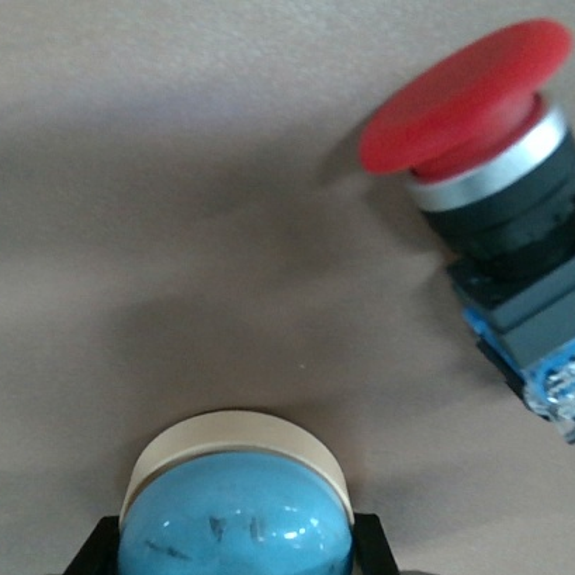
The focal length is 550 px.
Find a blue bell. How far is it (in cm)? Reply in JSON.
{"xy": [236, 564], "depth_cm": 12.1}
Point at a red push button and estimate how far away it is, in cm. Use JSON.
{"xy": [525, 211], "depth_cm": 9.4}
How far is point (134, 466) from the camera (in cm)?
14.7
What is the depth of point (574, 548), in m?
0.163
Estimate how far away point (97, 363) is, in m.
0.135
